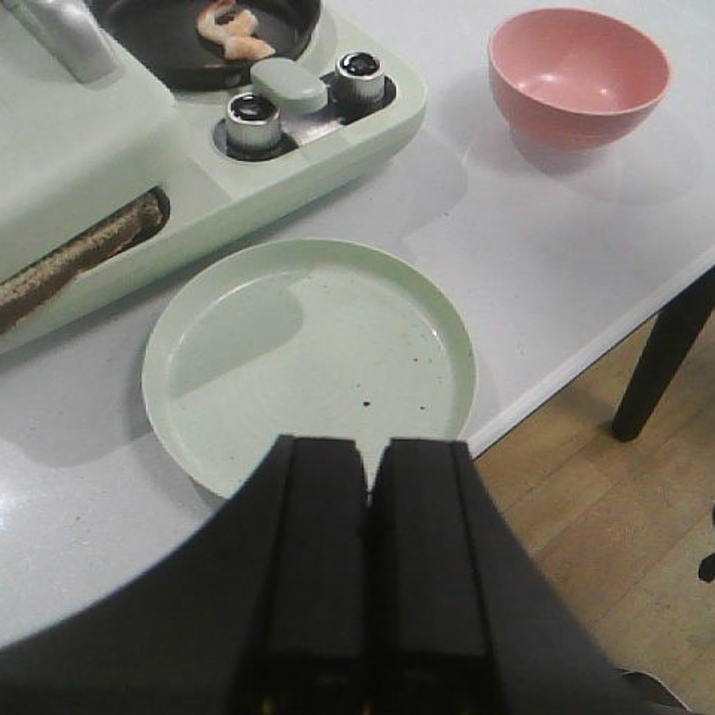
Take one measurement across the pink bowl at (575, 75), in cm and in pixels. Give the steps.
True size ~ 13.1 cm
Opposite edges: (490, 78), (669, 78)
Apparent size = 669 - 490 = 179 px
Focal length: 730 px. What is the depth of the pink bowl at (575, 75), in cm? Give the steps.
Distance = focal length * true size / apparent size = 730 * 13.1 / 179 = 53.4 cm
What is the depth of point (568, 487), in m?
1.250
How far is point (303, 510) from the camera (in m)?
0.094
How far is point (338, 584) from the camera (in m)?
0.080
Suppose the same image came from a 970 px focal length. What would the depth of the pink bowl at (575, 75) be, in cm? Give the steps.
Distance = focal length * true size / apparent size = 970 * 13.1 / 179 = 71.0 cm
